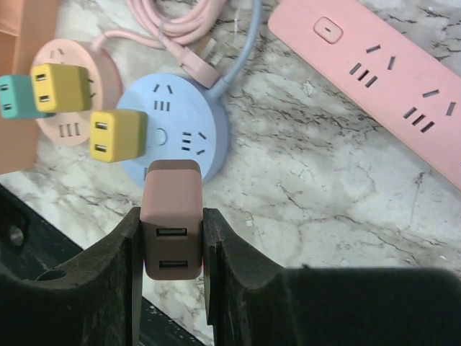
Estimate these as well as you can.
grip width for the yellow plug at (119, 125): 47 millimetres.
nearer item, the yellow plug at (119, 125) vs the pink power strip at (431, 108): The pink power strip.
